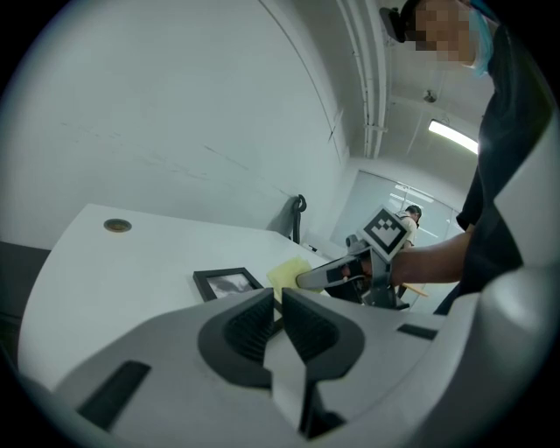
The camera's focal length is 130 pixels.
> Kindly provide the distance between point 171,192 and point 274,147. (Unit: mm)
738 mm.
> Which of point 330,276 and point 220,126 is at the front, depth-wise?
Point 330,276.
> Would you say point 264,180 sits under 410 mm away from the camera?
No.
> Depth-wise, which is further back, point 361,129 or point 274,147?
Point 361,129.
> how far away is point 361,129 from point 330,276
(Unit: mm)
3335 mm.
